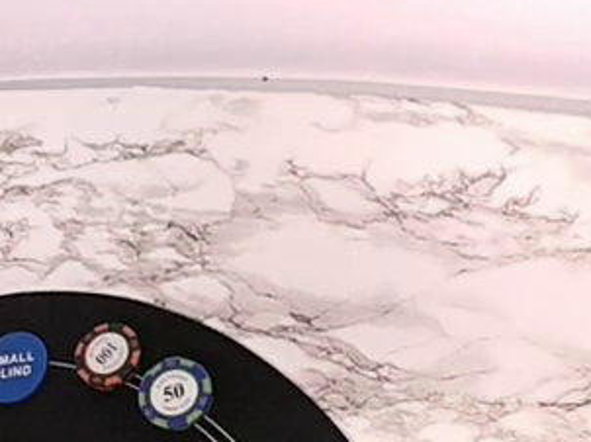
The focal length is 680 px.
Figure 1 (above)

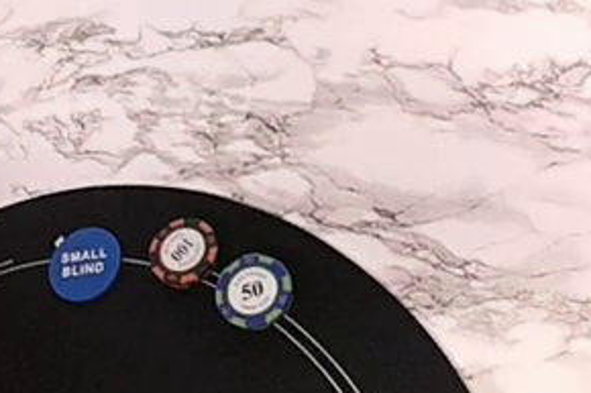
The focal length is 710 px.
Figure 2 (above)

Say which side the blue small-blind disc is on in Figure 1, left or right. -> left
